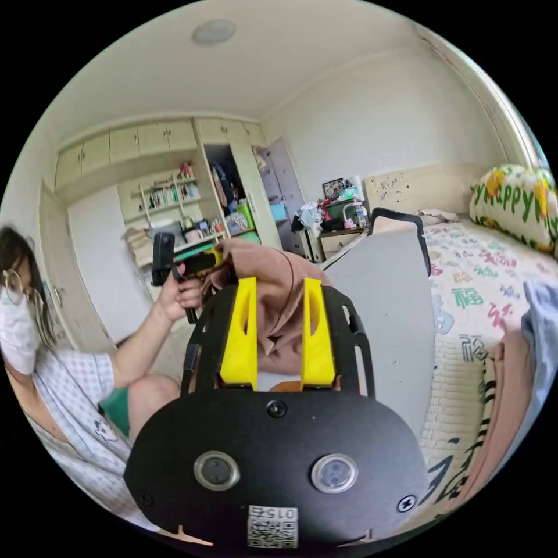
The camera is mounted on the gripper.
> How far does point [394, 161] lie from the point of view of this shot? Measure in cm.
149.1 cm
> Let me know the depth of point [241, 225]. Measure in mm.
2446 mm
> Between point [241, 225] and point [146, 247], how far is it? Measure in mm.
1414 mm
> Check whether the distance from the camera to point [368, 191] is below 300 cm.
yes
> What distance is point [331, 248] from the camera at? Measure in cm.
207.3 cm
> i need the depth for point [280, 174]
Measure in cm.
275.3 cm
